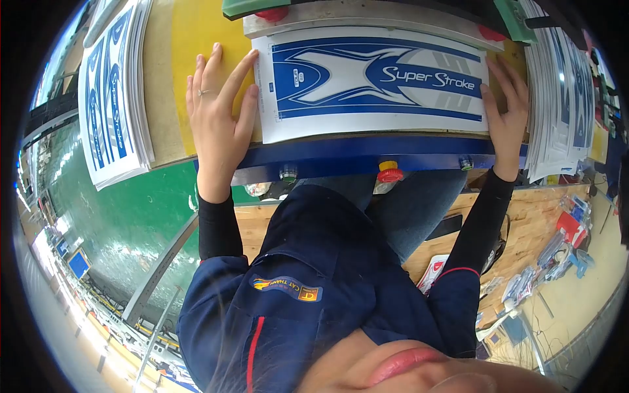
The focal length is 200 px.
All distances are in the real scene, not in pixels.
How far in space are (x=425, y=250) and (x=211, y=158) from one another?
745 mm

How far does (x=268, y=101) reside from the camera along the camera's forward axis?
20.4 cm

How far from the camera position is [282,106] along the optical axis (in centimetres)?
20.7

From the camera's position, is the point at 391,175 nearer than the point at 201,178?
No

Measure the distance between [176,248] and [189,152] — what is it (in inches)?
14.91

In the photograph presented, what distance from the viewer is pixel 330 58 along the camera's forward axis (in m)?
0.181

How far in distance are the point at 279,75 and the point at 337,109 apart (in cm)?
7.8

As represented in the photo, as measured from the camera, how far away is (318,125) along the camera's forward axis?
0.217 meters

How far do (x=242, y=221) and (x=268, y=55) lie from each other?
1.758 feet

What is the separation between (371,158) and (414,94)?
128 mm

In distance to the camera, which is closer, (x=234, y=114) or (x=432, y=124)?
(x=234, y=114)

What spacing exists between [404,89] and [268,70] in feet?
0.511

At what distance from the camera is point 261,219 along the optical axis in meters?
0.610

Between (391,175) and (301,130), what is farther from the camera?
(391,175)

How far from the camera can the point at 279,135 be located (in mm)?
221

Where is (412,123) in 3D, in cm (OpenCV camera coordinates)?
(10.4, -9.1, 21.5)

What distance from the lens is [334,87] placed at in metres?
0.197

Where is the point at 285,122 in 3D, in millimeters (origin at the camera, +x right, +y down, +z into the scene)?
(-47, -88, 216)

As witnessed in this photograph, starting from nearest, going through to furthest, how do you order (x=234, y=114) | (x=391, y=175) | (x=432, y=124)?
(x=234, y=114)
(x=432, y=124)
(x=391, y=175)

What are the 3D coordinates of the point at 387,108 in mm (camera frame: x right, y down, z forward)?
(70, -105, 207)

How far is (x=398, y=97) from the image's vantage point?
0.200m

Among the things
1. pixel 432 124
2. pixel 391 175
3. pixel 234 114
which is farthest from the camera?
pixel 391 175

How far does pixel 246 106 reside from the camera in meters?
0.191
